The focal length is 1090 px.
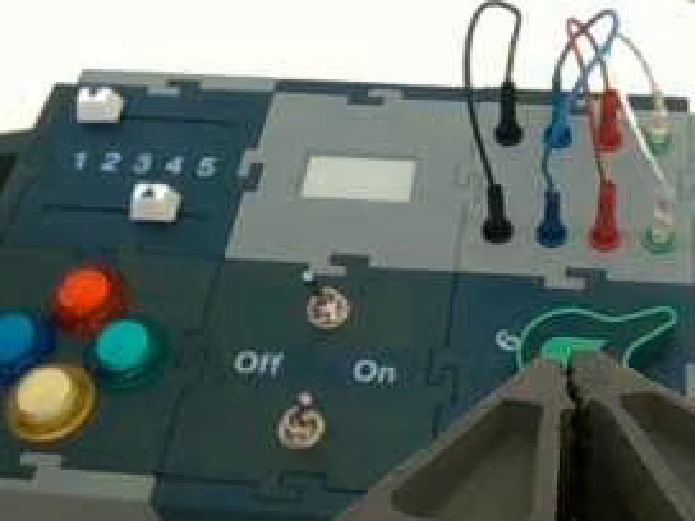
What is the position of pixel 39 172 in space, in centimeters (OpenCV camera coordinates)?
(-13.8, -4.1, 52.1)

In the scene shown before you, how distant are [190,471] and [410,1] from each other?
381mm

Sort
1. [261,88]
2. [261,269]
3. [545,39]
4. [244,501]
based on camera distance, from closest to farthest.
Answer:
[244,501], [261,269], [261,88], [545,39]

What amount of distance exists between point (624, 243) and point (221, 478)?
0.188 m

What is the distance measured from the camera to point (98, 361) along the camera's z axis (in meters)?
0.446

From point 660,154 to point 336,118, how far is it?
0.504 ft

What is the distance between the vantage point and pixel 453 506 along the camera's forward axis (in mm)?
91

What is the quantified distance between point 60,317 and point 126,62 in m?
0.268

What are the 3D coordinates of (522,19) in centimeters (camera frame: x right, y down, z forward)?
(11.1, -15.4, 67.6)

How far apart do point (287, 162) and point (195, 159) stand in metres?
0.043

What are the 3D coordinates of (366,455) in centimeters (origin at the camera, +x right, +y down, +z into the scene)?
(0.9, 7.3, 41.4)

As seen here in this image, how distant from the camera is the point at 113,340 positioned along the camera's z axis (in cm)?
44.9

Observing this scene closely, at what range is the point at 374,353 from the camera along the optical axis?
0.440 metres

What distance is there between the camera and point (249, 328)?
45.4 cm

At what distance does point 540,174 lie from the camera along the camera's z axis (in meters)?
0.482

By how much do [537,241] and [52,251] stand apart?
209mm

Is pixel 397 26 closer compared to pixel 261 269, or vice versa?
pixel 261 269

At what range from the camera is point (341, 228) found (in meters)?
0.481

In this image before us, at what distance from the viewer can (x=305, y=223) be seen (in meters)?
0.484

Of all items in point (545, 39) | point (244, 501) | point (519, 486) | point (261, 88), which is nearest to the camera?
point (519, 486)

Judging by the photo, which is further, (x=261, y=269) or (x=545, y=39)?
(x=545, y=39)

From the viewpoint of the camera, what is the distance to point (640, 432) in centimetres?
10.7

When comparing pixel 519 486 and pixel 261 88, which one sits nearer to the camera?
pixel 519 486
